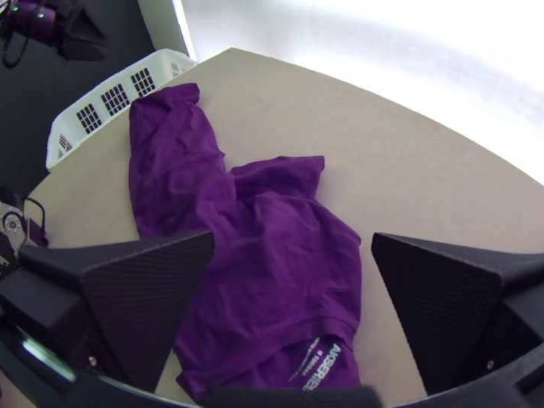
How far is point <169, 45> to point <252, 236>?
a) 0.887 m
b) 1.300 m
b
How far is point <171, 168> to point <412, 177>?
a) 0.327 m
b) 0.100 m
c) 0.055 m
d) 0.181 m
a
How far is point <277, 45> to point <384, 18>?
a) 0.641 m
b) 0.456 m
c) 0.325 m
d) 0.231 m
c
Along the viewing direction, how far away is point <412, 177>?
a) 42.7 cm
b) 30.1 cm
b
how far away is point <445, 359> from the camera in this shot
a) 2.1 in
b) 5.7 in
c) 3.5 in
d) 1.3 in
a
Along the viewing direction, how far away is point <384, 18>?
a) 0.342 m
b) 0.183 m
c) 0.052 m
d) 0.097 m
a
